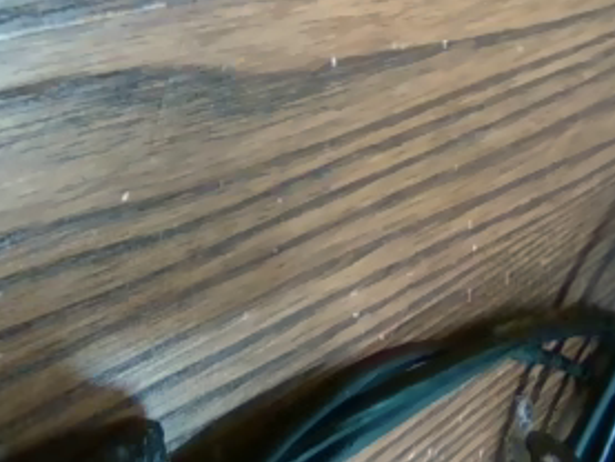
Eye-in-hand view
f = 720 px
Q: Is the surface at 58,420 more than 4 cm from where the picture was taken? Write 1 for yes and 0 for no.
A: 1
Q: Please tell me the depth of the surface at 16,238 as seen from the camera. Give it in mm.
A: Looks like 78 mm.
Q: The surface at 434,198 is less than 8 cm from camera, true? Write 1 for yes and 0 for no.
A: 0
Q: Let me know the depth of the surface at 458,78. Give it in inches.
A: 4.7 in or so.
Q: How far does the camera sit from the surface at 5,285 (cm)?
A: 7.8 cm, roughly.
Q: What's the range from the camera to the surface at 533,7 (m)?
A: Close to 0.126 m.
